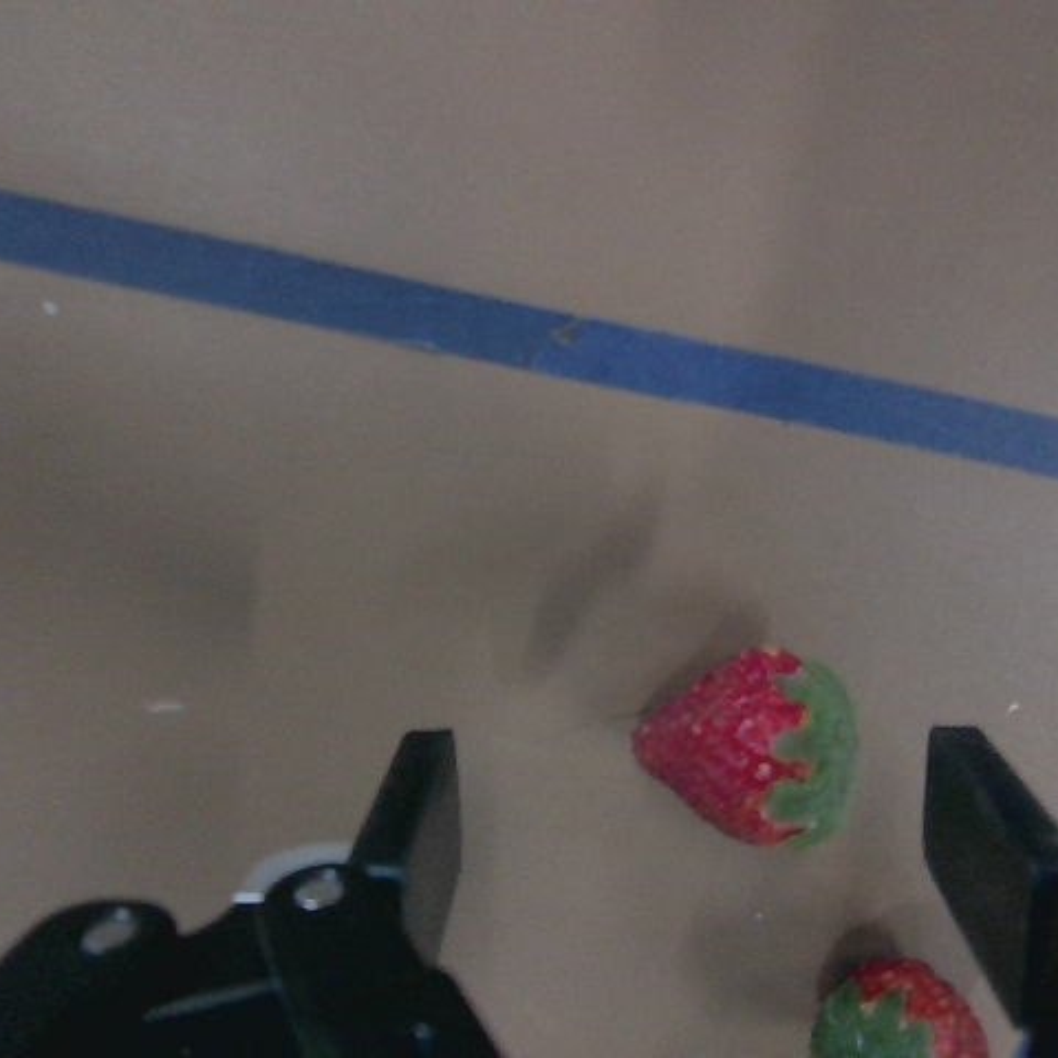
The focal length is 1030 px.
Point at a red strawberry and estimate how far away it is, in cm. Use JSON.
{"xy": [754, 743], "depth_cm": 16.0}
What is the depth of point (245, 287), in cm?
15.1
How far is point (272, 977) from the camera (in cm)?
9.4
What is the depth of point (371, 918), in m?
0.102
